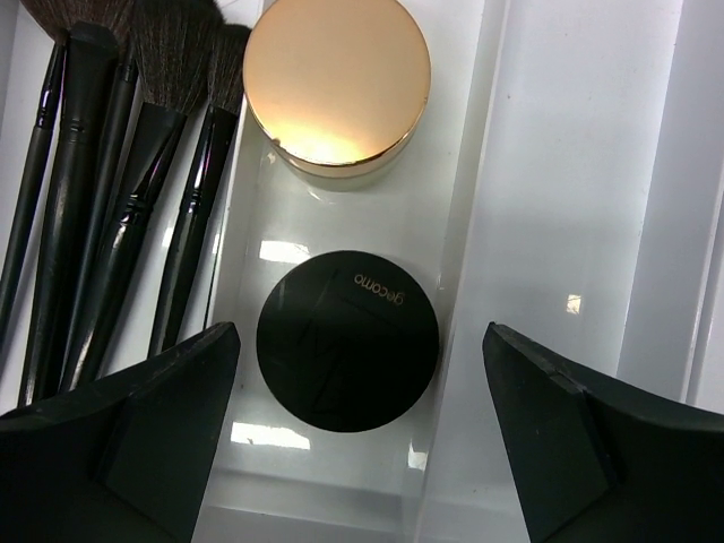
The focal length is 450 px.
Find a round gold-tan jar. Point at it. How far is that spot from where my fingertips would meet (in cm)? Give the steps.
Where the fingertips would meet: at (358, 332), depth: about 14.9 cm
Round gold-tan jar: at (337, 85), depth: about 13.2 cm
Forward = object depth - fingertip depth = 13.2 - 14.9 = -1.7 cm
Right of the fingertips: about -0.6 cm
Down from the fingertips: about -7.5 cm
Distance = sqrt(forward^2 + right^2 + down^2) = sqrt((-1.7)^2 + (-0.6)^2 + (-7.5)^2) = 7.7 cm
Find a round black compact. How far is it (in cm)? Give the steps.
Position in the image: (347, 339)
Edges: (256, 341), (438, 341)
Apparent size = 438 - 256 = 182 px
Real size: about 5.9 cm
Distance from the camera = focal length * real size / apparent size = 450 * 5.9 / 182 = 14.6 cm
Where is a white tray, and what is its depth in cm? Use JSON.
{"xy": [577, 170], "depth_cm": 17.9}
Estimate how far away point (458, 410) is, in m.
0.181
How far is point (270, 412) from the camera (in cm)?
17.8
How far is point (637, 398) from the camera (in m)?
0.081
